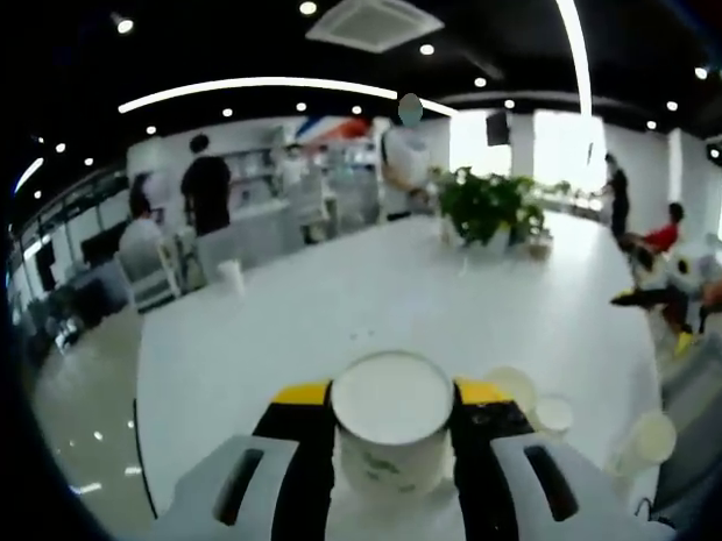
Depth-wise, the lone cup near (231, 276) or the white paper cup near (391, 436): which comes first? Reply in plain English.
The white paper cup, it seems.
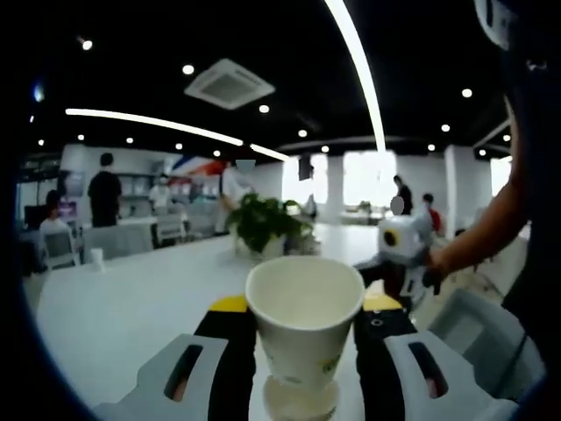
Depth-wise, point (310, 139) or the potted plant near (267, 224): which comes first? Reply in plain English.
The potted plant near (267, 224), it seems.
